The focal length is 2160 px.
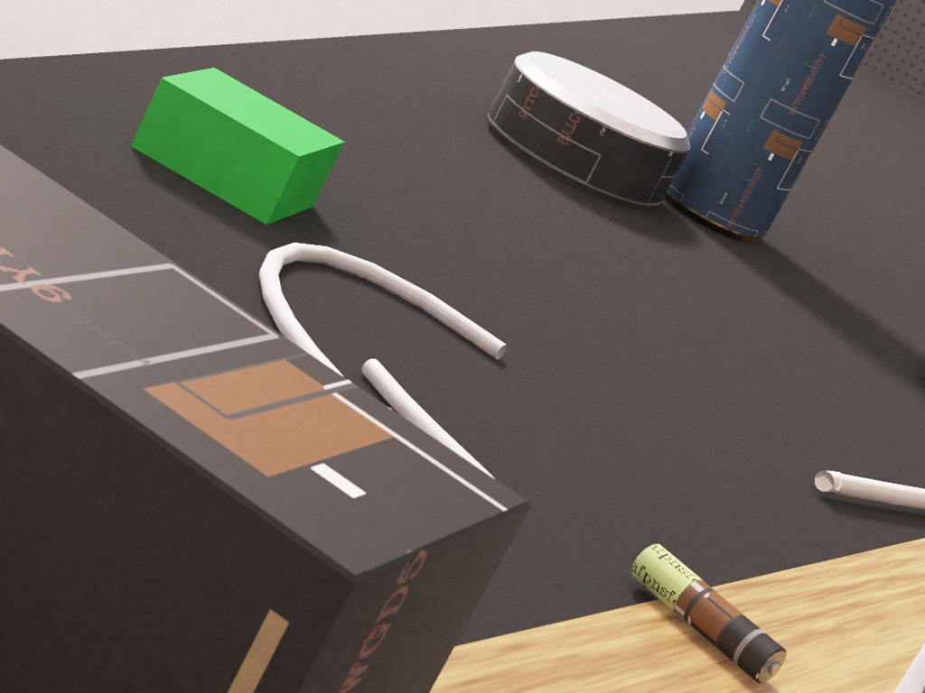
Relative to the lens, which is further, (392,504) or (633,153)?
(633,153)

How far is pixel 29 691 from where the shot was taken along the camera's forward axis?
32.9 cm

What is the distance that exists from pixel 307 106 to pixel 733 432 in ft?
0.741

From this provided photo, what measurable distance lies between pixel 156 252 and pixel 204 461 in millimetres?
79

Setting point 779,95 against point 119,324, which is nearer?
point 119,324

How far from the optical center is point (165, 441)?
12.40 inches

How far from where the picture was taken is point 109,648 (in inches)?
12.69

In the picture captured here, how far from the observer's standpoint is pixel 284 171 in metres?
0.664

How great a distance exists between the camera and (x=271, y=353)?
366 mm

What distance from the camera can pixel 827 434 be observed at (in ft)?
2.461

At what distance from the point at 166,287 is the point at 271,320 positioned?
224 millimetres

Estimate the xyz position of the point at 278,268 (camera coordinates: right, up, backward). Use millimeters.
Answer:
(-53, 23, -623)

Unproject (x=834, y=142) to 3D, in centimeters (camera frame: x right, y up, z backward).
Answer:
(23.2, 12.8, -134.6)

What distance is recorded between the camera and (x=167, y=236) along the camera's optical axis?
0.617 m

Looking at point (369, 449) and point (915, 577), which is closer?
point (369, 449)

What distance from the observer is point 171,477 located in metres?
0.314

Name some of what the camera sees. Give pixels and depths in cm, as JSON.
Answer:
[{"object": "block", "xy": [237, 143], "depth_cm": 66.7}]

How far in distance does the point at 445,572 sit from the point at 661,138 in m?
0.587
